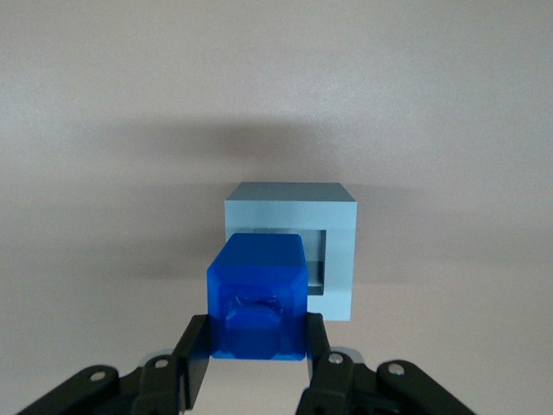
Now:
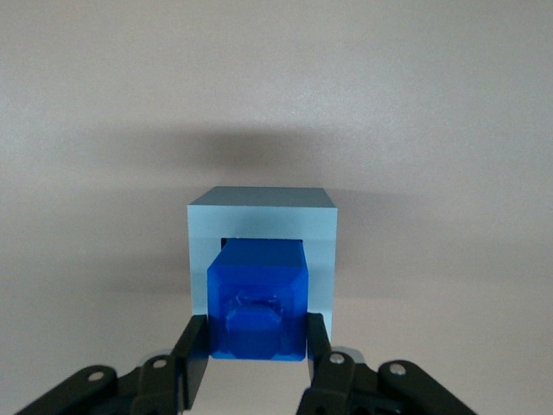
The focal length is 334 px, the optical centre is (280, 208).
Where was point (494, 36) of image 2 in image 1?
[510, 32]
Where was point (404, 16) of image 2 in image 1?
[426, 14]
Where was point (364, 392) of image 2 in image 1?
on the gripper
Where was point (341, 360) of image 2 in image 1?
on the gripper
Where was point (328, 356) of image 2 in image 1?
on the gripper
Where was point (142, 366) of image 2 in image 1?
on the gripper
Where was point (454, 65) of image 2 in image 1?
[472, 59]
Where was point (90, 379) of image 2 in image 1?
on the gripper
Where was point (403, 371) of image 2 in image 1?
on the gripper
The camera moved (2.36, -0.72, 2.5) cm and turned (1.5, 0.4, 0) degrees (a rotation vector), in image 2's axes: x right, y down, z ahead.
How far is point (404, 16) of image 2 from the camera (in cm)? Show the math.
Match in image 1: (426, 14)
Lens distortion: small
Without the rotation = (426, 14) rotated by (-1.5, -0.4, 0) degrees = (421, 26)
Shift in x = 421 - 404 = 17 px
Pixels from centre = 421 - 280 = 141 px
Depth = (focal length * move right - pixels from centre * move ahead) / shift = (334 * 2.36 - 141 * 2.5) / 17 = (788.24 - 352.5) / 17 = 435.74 / 17 = 25.6 cm
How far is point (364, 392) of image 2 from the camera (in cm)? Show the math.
Match in image 1: it moves with the camera, so can't triangulate
Estimated depth ≈ 9.6 cm
